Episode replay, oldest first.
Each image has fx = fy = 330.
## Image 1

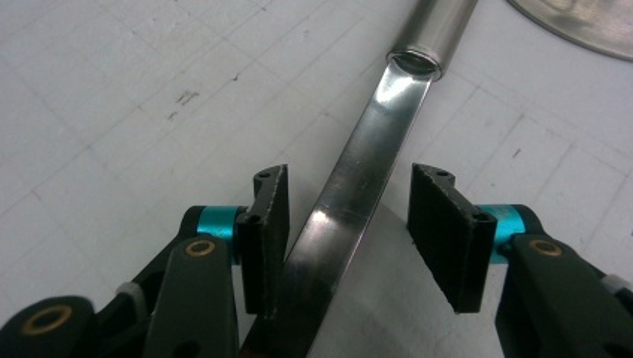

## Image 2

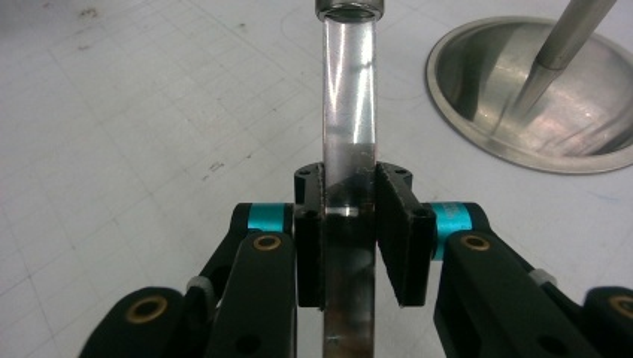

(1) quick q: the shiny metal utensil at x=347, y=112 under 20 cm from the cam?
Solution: Yes
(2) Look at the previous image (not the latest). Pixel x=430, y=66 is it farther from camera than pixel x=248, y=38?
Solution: No
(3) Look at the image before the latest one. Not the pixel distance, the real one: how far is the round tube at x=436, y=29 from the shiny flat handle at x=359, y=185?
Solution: Roughly 6.9 cm.
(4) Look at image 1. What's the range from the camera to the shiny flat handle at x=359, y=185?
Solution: It's 9.2 cm away.
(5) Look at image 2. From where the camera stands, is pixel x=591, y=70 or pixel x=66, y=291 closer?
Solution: Going with pixel x=66, y=291.
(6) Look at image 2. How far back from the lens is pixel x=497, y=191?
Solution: Close to 17.8 cm.
